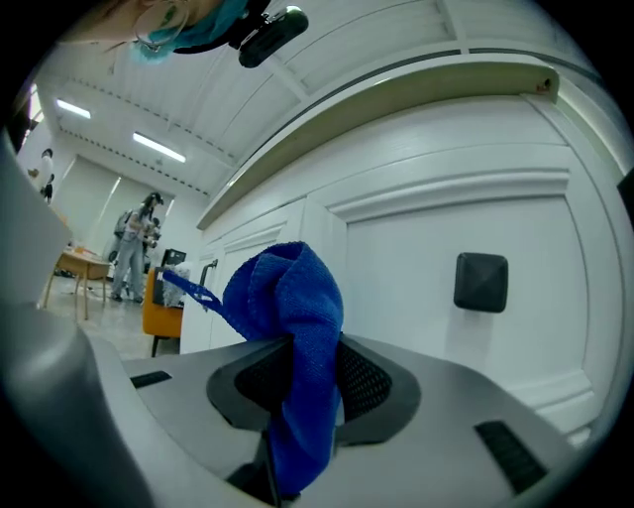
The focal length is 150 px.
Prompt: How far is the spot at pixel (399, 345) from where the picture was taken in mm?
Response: 84 mm or so.

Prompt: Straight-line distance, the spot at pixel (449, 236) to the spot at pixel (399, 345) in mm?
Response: Estimated: 80 mm.

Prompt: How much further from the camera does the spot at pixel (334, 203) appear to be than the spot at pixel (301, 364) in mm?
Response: Around 54 mm, I think.

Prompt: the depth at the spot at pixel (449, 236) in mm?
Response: Roughly 81 mm.

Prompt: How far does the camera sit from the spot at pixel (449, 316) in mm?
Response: It's about 72 mm away.

